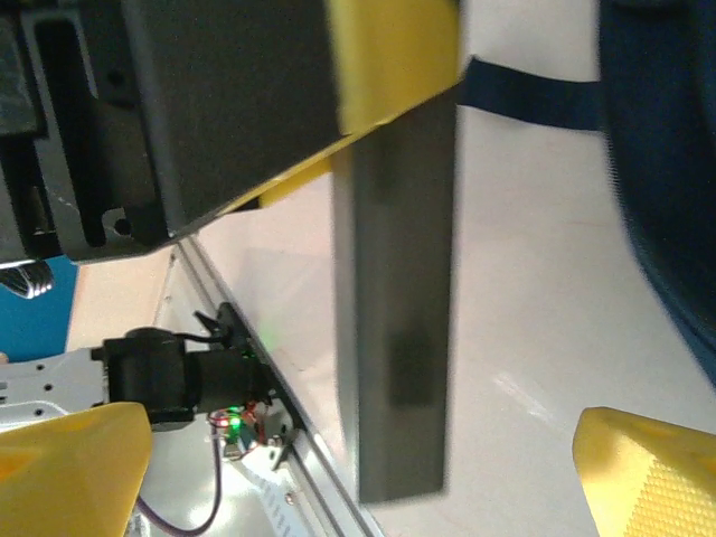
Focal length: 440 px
(1) Can you see whether point (473, 335) or point (115, 274) is farther from the camera?
Solution: point (115, 274)
(2) Can you see whether point (611, 273) or point (364, 79) is farther from the camera?
Solution: point (611, 273)
(3) Can you see whether point (102, 506) or point (215, 250) is farther from the camera?
Solution: point (215, 250)
(4) From where this photo was taken, how far away is point (137, 417)? Round it.
Solution: roughly 0.09 m
